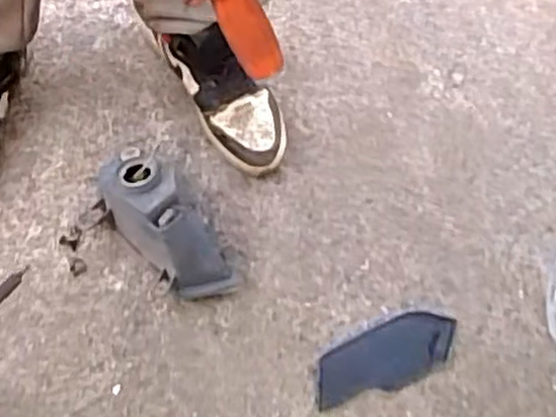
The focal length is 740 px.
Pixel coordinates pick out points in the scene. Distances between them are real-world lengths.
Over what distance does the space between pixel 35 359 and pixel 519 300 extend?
1.888 ft

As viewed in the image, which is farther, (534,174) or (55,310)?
(534,174)

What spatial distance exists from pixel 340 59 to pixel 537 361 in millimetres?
443

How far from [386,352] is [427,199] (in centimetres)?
21.2

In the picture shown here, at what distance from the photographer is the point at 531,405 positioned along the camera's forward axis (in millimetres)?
923

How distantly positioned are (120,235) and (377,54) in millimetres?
453

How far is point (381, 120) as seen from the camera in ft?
3.342

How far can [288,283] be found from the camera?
0.913 m

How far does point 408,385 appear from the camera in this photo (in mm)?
898

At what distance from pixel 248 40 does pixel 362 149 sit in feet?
1.675

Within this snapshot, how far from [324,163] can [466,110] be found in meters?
0.219

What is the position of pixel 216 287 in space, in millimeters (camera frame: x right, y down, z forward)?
(-72, 88, 855)

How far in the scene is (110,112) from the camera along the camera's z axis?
94.2 cm

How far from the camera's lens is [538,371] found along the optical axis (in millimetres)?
942

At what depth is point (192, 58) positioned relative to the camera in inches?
34.56

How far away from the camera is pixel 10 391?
808mm

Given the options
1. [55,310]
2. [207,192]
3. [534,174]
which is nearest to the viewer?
[55,310]

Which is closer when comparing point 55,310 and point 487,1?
point 55,310

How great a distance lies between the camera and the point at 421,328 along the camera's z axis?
0.921 m

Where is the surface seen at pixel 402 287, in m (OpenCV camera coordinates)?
(0.143, 0.091, 0.943)

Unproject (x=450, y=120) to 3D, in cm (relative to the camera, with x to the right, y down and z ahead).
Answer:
(22.9, -12.3, 104.7)

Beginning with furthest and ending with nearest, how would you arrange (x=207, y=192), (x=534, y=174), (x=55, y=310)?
(x=534, y=174) > (x=207, y=192) > (x=55, y=310)
